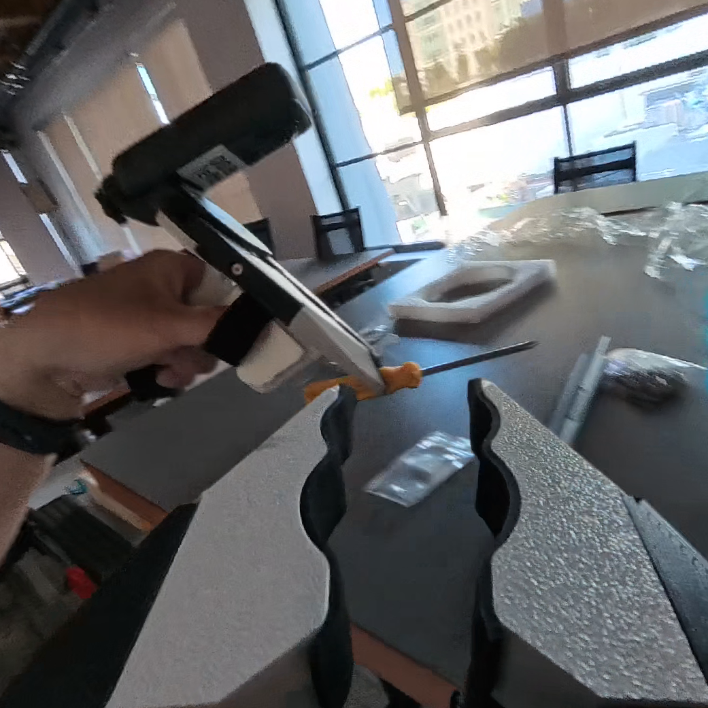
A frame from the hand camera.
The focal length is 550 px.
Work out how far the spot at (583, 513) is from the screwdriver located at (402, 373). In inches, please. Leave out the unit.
9.4

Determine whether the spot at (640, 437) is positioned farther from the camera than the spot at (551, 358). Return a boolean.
false

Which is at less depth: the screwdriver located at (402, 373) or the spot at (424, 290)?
screwdriver located at (402, 373)

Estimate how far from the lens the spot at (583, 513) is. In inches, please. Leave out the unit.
3.3

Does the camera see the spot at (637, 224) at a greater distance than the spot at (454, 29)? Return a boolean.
false

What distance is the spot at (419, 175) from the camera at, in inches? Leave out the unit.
192.0

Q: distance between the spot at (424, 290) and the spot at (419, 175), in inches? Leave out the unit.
180.1

